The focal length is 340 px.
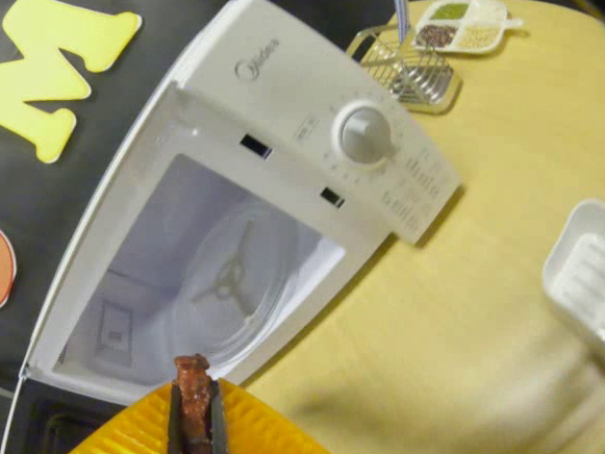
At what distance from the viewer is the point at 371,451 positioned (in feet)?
0.708

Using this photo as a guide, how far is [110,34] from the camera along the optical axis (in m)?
0.426

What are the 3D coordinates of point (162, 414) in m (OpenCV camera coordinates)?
(-0.043, 0.075, 0.091)

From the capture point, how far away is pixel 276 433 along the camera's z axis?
0.088 metres

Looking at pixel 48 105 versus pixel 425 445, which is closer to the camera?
pixel 425 445

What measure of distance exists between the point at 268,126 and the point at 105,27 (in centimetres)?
51.1

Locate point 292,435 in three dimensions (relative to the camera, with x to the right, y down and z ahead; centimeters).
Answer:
(0.3, 7.5, 8.8)

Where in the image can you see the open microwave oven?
(200, 276)

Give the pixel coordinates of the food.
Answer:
[195, 411]

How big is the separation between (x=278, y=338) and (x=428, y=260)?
0.592 feet

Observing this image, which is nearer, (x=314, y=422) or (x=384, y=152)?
(x=384, y=152)

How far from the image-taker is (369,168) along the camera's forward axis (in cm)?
22.3

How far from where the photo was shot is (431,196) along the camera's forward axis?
26.5 cm

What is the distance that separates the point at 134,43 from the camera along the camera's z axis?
451 millimetres

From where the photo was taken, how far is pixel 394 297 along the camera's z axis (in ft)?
1.004

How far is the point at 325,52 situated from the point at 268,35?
0.035 meters

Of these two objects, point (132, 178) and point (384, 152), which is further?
point (384, 152)

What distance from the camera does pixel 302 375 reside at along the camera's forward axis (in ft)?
1.066

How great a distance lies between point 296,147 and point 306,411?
0.904ft
